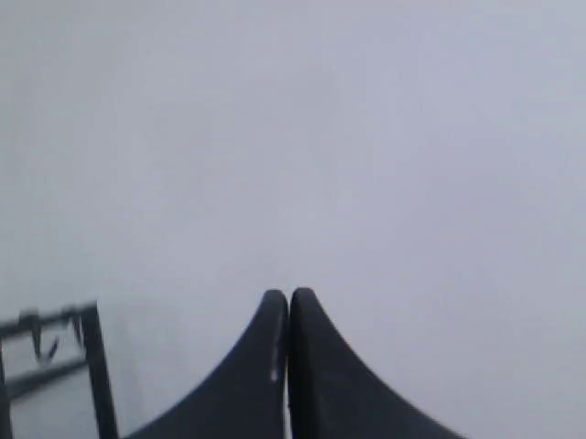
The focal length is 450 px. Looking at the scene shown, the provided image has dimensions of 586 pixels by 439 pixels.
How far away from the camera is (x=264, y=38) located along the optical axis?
61.6 centimetres

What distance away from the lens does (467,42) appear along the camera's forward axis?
1.948 ft

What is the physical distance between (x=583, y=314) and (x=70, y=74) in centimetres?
75.6

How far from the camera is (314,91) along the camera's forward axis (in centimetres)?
61.0

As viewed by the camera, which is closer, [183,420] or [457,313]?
[183,420]

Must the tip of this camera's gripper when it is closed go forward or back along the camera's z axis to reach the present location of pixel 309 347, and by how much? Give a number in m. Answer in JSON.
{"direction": "back", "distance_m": 0.034}

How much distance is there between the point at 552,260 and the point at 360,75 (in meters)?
0.344

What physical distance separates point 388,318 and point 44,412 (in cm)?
51.2

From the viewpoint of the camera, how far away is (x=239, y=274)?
61.8cm

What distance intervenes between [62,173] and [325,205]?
0.372m

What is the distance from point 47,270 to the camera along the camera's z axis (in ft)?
2.104

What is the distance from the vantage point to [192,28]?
0.624 metres

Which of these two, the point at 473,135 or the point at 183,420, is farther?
the point at 473,135

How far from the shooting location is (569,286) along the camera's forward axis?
580 millimetres

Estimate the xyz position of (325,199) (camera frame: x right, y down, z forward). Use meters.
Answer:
(0.046, -0.002, 0.607)

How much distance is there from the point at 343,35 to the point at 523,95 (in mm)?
245

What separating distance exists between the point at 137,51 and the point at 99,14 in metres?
0.077

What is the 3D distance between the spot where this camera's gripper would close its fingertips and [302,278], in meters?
0.494

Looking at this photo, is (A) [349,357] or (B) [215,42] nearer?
(A) [349,357]

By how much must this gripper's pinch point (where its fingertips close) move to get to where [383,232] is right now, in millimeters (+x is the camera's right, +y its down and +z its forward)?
(122, 10, 479)

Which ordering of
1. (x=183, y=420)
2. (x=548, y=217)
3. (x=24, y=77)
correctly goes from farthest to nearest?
(x=24, y=77)
(x=548, y=217)
(x=183, y=420)

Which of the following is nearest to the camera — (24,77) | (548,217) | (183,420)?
(183,420)

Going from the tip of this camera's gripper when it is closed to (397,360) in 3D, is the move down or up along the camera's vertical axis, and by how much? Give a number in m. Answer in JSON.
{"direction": "down", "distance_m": 0.178}

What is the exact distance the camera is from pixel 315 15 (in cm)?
61.0

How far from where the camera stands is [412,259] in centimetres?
59.6

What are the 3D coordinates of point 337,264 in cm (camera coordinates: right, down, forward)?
(6.1, 8.5, 60.5)

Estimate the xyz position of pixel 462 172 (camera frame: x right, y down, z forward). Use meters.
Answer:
(0.223, -0.038, 0.592)
